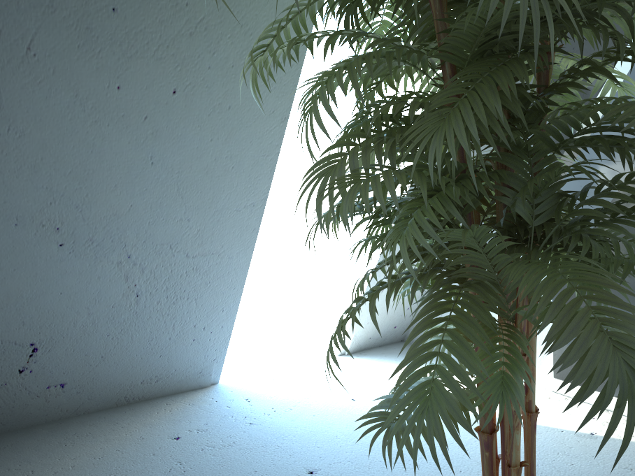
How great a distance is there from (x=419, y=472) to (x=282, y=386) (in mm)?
997

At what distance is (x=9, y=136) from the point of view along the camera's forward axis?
170cm

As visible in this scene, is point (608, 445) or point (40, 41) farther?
point (608, 445)

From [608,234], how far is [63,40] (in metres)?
1.36

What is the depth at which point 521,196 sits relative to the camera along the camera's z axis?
3.39ft

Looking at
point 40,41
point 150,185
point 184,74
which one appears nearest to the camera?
point 40,41

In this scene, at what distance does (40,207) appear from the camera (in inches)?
74.3

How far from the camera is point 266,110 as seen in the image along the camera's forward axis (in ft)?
6.64

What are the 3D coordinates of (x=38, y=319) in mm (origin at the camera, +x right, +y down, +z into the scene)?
(-979, 284, 2180)

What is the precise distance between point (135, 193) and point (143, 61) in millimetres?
462

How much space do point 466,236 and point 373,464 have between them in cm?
127

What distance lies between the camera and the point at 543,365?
2655 mm

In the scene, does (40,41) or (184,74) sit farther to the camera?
(184,74)

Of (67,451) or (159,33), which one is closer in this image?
(159,33)

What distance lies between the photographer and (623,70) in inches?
86.7

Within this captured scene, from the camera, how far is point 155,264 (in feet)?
7.41

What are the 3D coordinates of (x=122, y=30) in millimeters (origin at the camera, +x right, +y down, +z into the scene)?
(-517, -551, 1640)

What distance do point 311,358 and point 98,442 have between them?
120cm

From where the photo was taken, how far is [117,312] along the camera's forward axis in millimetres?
2336

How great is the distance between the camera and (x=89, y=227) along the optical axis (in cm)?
202

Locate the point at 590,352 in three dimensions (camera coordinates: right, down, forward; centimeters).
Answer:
(34, 14, 77)

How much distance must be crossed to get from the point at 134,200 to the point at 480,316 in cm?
133

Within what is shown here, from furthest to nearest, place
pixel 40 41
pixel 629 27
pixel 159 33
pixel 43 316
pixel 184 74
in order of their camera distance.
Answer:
pixel 43 316 → pixel 184 74 → pixel 159 33 → pixel 40 41 → pixel 629 27
